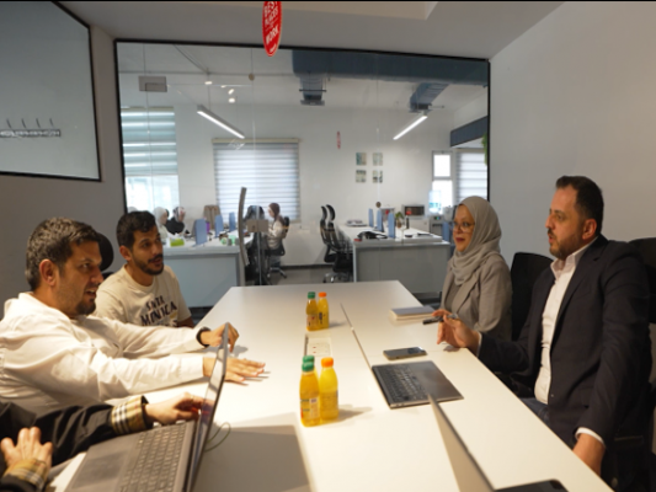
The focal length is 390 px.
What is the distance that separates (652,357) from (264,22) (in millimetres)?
2663

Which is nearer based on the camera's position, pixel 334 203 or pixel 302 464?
pixel 302 464

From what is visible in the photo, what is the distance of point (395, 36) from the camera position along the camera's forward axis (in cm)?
335

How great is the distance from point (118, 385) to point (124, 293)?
784mm

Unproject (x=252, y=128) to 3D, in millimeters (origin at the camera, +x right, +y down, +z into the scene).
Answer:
(-787, -1235, 4098)

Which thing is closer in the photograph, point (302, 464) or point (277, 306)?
point (302, 464)

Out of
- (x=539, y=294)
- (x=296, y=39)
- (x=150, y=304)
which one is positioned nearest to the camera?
(x=539, y=294)

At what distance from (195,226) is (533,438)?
3751 mm

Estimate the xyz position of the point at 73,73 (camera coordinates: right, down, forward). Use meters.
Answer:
(-1.97, -1.34, 3.04)

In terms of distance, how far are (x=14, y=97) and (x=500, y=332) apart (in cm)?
296

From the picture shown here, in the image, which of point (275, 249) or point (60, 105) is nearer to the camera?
point (60, 105)

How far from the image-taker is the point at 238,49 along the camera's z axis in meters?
3.70

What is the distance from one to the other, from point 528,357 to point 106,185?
11.5ft

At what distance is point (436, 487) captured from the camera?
821mm

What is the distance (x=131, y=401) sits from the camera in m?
1.02

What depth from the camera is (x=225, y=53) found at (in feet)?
12.2

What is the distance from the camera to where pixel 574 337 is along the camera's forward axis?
1344 millimetres

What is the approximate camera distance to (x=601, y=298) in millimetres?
1310

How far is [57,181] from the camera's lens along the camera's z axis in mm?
2717

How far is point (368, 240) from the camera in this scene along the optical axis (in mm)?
4334

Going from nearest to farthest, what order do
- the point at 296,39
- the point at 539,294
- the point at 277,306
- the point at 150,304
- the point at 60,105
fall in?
the point at 539,294
the point at 150,304
the point at 277,306
the point at 60,105
the point at 296,39

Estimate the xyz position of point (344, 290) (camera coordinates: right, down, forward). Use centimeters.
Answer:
(11, 31, 271)

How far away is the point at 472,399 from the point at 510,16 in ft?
9.68
